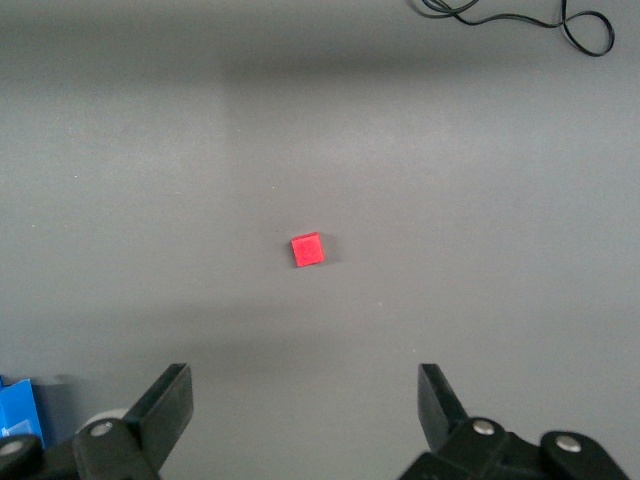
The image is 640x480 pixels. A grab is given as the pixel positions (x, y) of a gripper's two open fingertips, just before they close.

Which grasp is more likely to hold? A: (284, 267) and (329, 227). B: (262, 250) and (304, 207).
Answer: A

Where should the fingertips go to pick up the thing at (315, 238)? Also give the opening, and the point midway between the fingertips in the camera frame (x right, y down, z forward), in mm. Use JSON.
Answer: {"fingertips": [[287, 254], [328, 243]], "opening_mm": 58, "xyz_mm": [-20, 10, 539]}

